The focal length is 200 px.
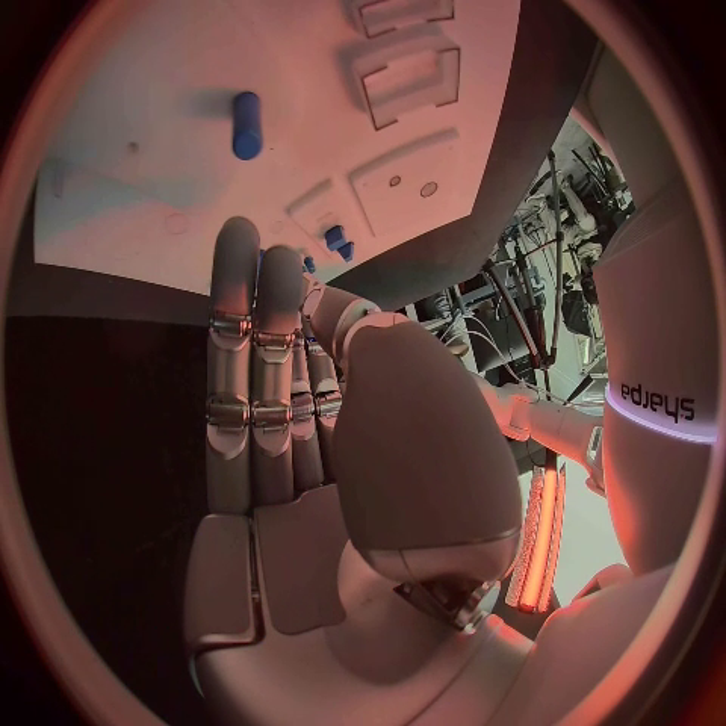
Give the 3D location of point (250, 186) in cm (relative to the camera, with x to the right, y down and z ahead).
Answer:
(-9.0, -11.9, 13.3)

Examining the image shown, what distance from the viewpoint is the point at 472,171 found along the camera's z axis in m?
0.183

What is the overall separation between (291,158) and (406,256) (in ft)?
0.920

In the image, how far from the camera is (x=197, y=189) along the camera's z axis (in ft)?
0.359

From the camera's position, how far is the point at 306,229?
0.207 metres

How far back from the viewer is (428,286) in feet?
1.903

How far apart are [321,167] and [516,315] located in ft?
2.334

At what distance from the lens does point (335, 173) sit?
6.07 inches

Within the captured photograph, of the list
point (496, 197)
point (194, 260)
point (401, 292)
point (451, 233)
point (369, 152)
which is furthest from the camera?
point (401, 292)

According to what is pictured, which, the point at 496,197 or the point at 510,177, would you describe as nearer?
the point at 510,177

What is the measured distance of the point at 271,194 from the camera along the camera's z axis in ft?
0.492

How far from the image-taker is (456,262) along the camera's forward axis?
0.460m

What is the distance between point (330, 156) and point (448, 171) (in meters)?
0.136

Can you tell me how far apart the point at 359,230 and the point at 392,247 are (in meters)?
0.091

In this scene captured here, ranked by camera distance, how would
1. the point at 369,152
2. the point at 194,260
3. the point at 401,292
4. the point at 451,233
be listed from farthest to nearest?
the point at 401,292
the point at 451,233
the point at 194,260
the point at 369,152

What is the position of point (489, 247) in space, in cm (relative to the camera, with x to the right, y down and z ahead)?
(33.7, -23.5, 42.2)

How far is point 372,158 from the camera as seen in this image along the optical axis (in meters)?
0.149

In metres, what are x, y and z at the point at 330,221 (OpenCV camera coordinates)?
(-0.030, -0.128, 0.209)

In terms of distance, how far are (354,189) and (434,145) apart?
0.087 m

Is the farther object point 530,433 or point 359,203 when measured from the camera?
point 530,433

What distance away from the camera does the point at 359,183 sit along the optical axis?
0.169m

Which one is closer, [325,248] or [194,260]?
[194,260]

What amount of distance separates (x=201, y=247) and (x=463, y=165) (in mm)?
296
